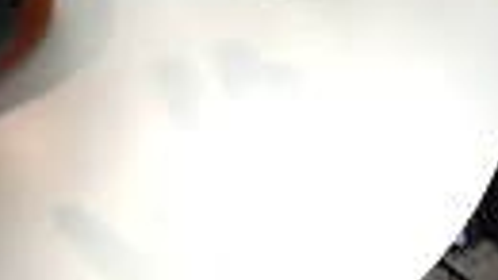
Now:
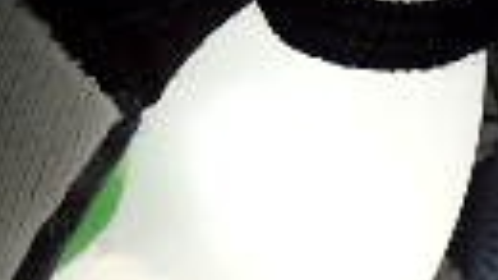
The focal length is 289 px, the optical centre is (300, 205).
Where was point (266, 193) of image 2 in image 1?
[389, 5]
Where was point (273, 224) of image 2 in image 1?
[393, 25]
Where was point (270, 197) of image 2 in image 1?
[391, 9]
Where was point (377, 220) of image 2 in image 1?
[457, 63]
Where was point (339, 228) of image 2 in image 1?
[433, 51]
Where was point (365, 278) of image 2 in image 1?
[451, 104]
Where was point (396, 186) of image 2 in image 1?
[467, 48]
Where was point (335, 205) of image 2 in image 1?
[430, 34]
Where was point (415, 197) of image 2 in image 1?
[481, 65]
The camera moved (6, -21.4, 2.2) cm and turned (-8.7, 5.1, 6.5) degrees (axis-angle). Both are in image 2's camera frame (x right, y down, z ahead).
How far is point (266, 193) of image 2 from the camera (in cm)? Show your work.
Match in image 1: (389, 5)
Lens distortion: too large to triangulate
Depth by eye ≈ 17.6 cm
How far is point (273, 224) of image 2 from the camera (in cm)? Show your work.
Match in image 1: (393, 25)
Lens distortion: too large to triangulate
Depth by eye ≈ 18.2 cm
